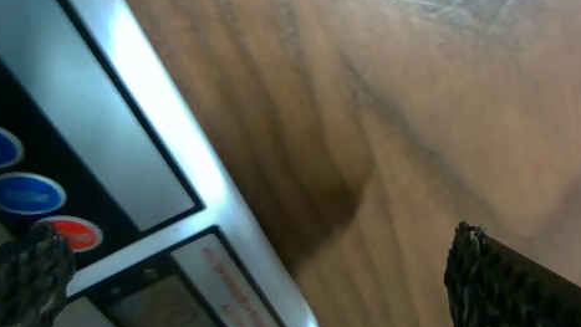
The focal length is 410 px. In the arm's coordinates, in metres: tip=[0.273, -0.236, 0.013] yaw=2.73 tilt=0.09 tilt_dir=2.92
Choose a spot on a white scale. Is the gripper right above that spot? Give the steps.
White scale: pixel (49, 72)
Spot straight below the gripper: (254, 212)
Offset right in the picture ~ -0.042 m
Offset up in the picture ~ 0.043 m
Picture right, in the arm's axes = (cos(yaw), sin(yaw)) = (cos(2.73), sin(2.73)) = (-0.916, 0.400)
Picture up, in the arm's axes = (-sin(yaw), cos(yaw)) = (-0.400, -0.916)
Move = offset right * picture right + offset up * picture up = -0.042 * (-0.916, 0.400) + 0.043 * (-0.400, -0.916) = (0.021, -0.056) m
Goal = tip + move = (0.273, -0.236) + (0.021, -0.056) = (0.294, -0.292) m
Length of the move = sqrt(0.021**2 + (-0.056)**2) = 0.060 m
Lined up (within 0.02 m)? 0.060 >= 0.02, so no
